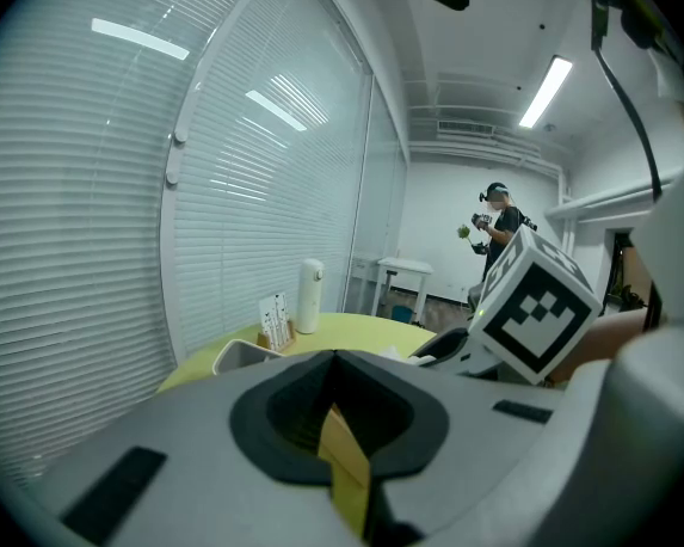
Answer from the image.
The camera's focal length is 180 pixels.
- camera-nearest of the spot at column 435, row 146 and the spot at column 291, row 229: The spot at column 291, row 229
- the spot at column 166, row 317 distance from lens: 0.320 m
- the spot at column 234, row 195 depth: 0.441 m
